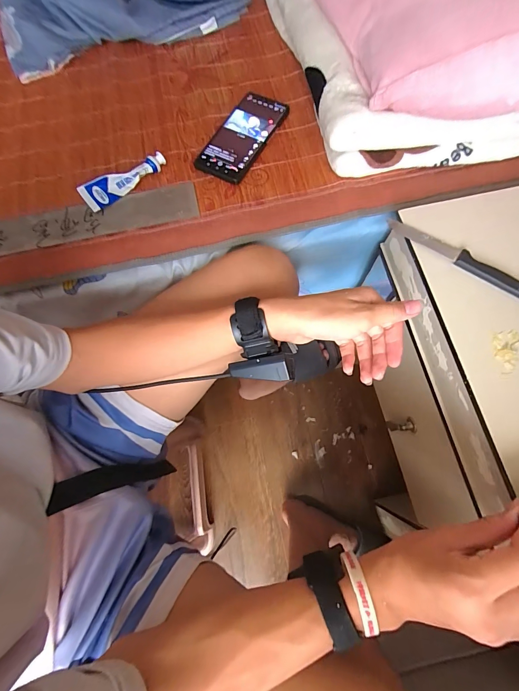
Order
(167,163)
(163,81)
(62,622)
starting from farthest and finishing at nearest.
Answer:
(163,81), (167,163), (62,622)

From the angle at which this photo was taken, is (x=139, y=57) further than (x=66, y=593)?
Yes

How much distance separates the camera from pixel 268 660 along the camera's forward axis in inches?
10.64

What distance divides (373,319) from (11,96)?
0.719m

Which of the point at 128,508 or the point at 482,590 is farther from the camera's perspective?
the point at 128,508

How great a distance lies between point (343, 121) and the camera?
39.8 cm

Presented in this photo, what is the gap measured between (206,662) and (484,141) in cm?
67.0

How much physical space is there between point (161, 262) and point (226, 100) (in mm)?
313

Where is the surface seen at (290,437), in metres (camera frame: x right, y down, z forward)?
(0.084, 0.249, 0.864)

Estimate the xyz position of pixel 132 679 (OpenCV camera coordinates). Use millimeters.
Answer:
(-103, 272, 260)

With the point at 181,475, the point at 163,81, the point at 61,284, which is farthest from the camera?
the point at 181,475

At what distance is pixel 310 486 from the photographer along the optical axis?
2.686 feet

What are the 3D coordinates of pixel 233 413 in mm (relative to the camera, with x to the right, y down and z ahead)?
(-70, 186, 873)

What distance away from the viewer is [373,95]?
1.224 feet

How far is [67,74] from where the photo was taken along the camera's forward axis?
552mm

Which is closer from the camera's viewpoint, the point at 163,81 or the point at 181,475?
the point at 163,81

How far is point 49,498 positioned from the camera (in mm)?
355

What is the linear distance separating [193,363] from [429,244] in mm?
306

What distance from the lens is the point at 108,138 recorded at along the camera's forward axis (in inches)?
19.71

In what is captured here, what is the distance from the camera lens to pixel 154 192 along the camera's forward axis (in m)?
0.461

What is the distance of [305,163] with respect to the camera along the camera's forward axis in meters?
0.469

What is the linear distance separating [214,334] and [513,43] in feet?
1.419

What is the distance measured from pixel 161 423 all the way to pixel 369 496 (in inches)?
23.45
